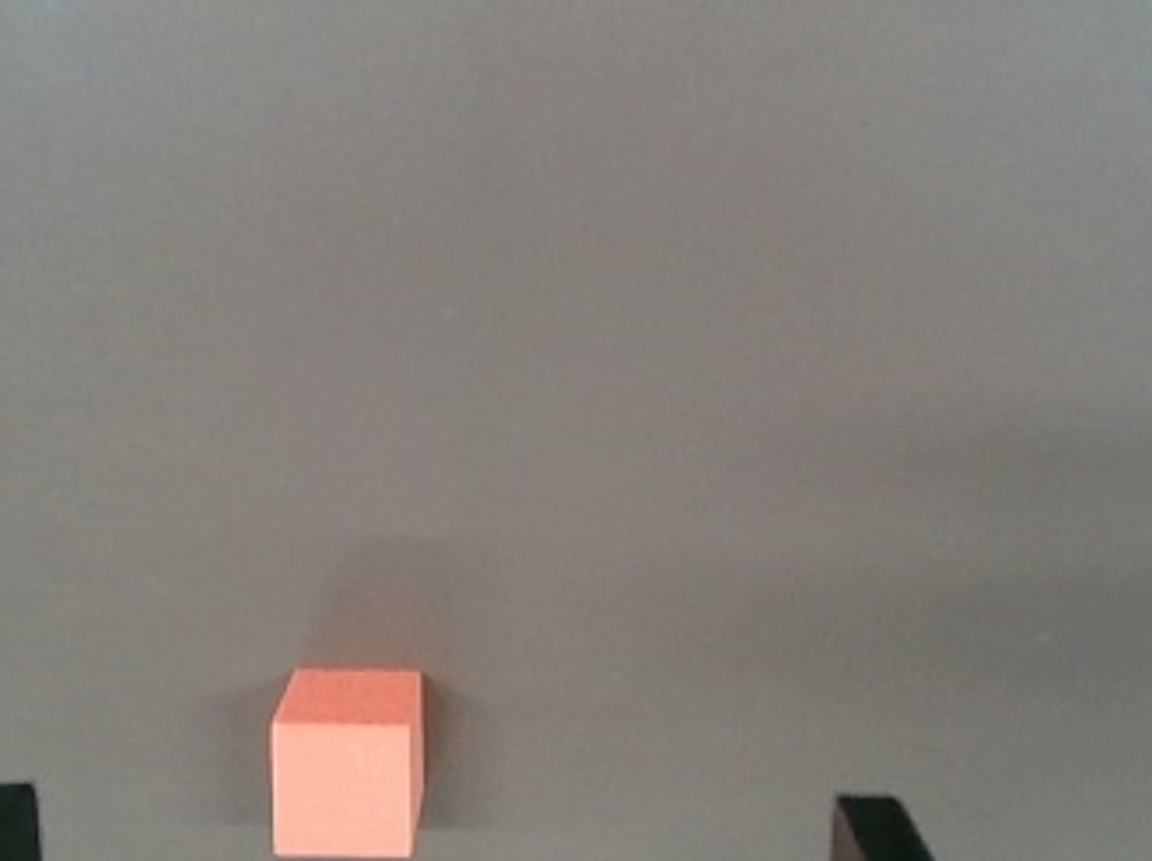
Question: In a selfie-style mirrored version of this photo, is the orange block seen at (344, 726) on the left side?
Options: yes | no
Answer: no

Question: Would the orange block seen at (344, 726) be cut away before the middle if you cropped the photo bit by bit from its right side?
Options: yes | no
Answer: no

